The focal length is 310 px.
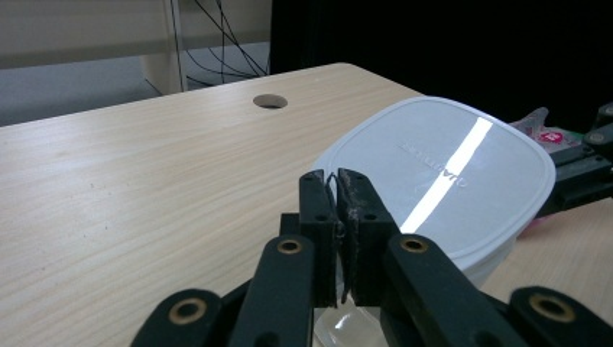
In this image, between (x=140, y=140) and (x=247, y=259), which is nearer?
(x=247, y=259)

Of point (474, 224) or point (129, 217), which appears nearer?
point (474, 224)

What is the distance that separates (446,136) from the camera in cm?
13.7

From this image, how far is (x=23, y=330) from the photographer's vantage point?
176 mm

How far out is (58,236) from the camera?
8.93 inches

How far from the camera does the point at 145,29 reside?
1372mm

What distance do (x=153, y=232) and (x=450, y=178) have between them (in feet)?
0.70

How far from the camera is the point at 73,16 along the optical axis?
3.958 ft

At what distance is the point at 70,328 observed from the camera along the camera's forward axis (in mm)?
179

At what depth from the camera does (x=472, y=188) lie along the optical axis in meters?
0.11

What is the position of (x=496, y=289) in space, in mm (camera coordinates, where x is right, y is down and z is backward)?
(143, 87, -234)

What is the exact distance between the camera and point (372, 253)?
7.7cm

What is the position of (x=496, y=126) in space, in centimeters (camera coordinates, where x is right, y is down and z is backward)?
(8.3, -2.1, -13.7)

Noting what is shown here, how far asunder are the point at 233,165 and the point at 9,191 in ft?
0.60

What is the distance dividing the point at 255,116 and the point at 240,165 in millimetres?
111

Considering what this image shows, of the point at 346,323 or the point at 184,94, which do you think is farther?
the point at 184,94

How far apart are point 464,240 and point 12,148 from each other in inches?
15.44
